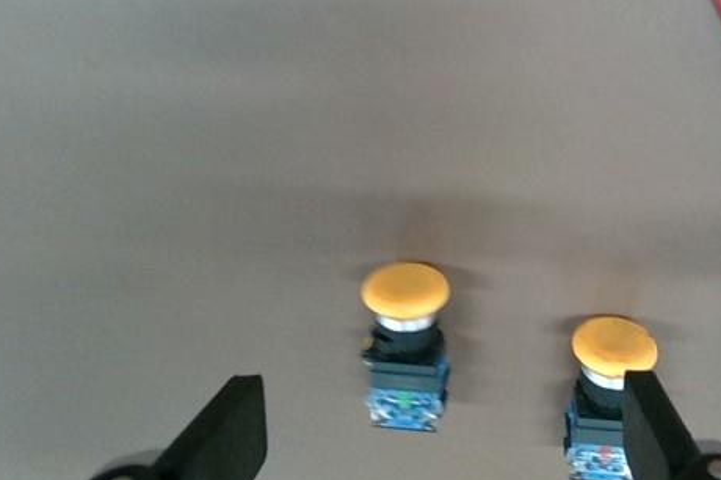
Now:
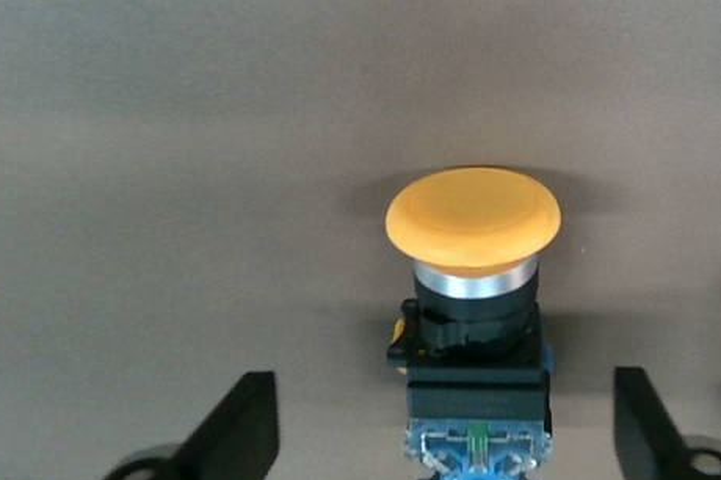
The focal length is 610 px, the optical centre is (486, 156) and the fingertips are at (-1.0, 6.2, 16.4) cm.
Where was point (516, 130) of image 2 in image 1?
[434, 247]
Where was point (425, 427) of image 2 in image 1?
[378, 393]
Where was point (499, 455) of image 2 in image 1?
[415, 410]
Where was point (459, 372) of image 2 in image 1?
[396, 366]
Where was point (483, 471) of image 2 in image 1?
[407, 418]
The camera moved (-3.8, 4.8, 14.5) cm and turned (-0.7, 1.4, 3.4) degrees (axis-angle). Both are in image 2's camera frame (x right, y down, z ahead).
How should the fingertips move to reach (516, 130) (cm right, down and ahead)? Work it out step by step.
Same point in image 1: (434, 247)
Lens distortion: small
Corrected for the turn = (434, 247) rotated by (0.7, -1.4, -3.4) degrees = (424, 243)
Shift in y = 243 − 130 = 113 px
Pixels from centre = 243 − 156 = 87 px
Depth = (focal length × move down − pixels from centre × move ahead) / shift = (610 × 4.8 − 87 × 14.5) / 113 = (2928 − 1261.5) / 113 = 1666.5 / 113 = 14.7 cm
Right of the camera = (x − centre x) × depth / focal length = (516 − 486) × 14.7 / 610 = 0.7 cm
Down from the camera = (y − centre y) × depth / focal length = (130 − 156) × 14.7 / 610 = -0.6 cm
Offset = (right, down, depth) − fingertips = (0.7, -0.6, 14.7) − (-1.0, 6.2, 16.4) = (1.7, -6.8, -1.7) cm
Is that point where the fingertips would close? no
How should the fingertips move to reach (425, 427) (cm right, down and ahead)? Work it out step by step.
Same point in image 1: (378, 393)
Lens distortion: small
Corrected for the turn = (378, 393) rotated by (0.7, -1.4, -3.4) degrees = (377, 392)
Shift in x = 377 − 425 = -48 px
Pixels from centre = 377 − 486 = -109 px
Depth = (focal length × move right − pixels from centre × move ahead) / shift = (610 × (-3.8) − (-109) × 14.5) / (-48) = (-2318 − (-1580.5)) / (-48) = -737.5 / (-48) = 15.4 cm
Right of the camera = (x − centre x) × depth / focal length = (425 − 486) × 15.4 / 610 = -1.5 cm
Down from the camera = (y − centre y) × depth / focal length = (427 − 156) × 15.4 / 610 = 6.8 cm
Offset = (right, down, depth) − fingertips = (-1.5, 6.8, 15.4) − (-1.0, 6.2, 16.4) = (-0.5, 0.6, -1.0) cm
Is that point where the fingertips would close? yes
